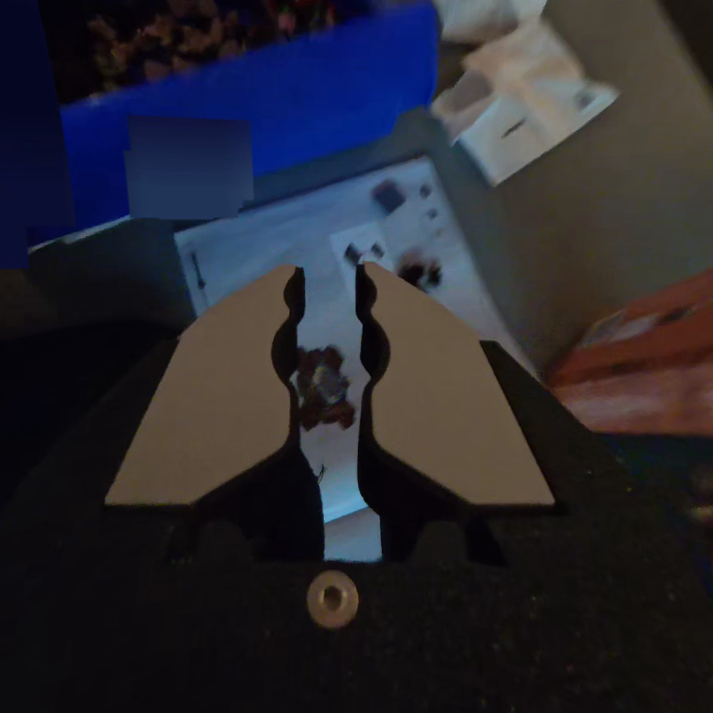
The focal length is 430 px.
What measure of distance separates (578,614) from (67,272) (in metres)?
0.307

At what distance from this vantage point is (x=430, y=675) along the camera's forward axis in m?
0.049

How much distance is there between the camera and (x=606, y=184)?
286mm

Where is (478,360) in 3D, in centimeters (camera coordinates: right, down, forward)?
(2.5, 0.0, 9.1)

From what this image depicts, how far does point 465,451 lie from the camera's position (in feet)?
0.244

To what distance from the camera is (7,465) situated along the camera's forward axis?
0.230 meters

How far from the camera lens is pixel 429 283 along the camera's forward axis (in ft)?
0.889

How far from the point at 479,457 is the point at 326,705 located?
3.9cm

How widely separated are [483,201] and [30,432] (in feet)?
0.995

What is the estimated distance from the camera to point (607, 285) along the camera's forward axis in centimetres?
27.7

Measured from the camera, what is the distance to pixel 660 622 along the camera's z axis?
57 millimetres

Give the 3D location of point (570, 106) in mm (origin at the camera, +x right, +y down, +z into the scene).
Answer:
(148, -176, 285)

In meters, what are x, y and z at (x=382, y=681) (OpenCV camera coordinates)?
(0.002, 0.032, 0.048)

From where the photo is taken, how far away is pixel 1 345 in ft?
0.798

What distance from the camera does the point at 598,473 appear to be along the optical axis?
0.072 meters
